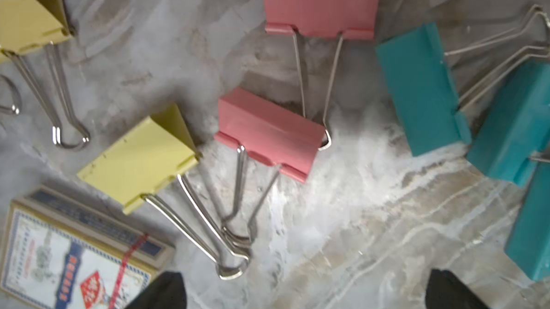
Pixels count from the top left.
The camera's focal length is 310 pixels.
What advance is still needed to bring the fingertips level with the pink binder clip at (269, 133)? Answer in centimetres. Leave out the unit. 6.5
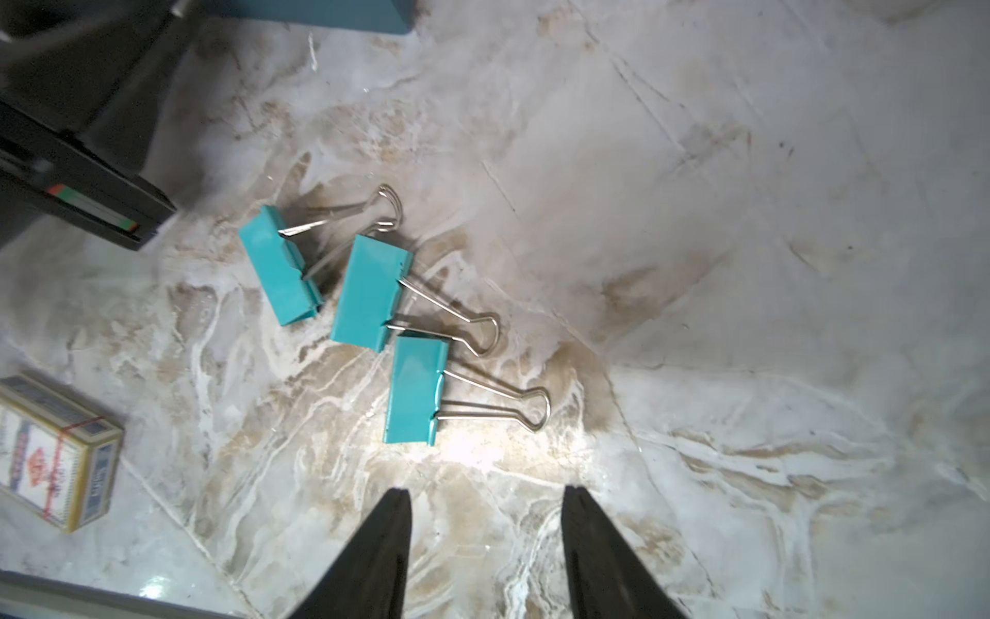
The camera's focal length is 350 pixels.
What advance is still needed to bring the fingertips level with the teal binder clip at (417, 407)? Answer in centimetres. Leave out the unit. 6.9
